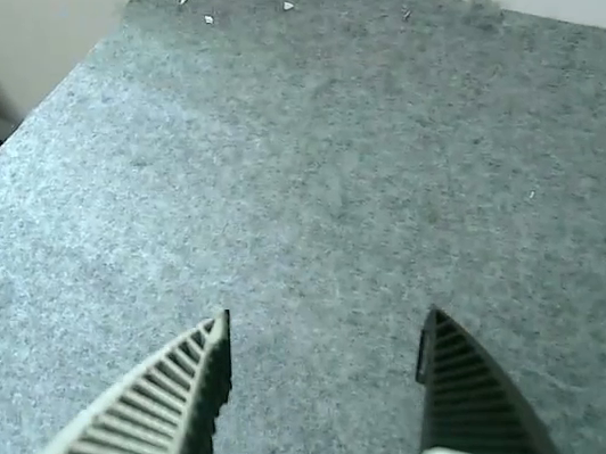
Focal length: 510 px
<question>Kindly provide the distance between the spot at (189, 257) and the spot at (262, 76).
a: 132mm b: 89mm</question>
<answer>a</answer>
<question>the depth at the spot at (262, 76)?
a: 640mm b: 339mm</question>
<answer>b</answer>
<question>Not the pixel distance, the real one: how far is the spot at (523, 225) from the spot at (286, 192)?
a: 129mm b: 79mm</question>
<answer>a</answer>
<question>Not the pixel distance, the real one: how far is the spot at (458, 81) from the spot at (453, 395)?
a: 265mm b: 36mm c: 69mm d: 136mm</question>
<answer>a</answer>
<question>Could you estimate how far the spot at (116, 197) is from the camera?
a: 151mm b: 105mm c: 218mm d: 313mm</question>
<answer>d</answer>
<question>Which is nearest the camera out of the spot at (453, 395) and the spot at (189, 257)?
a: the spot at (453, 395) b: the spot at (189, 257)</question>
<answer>a</answer>
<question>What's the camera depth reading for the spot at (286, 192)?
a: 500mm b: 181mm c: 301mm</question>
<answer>c</answer>
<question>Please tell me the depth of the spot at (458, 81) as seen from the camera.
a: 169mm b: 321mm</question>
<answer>b</answer>
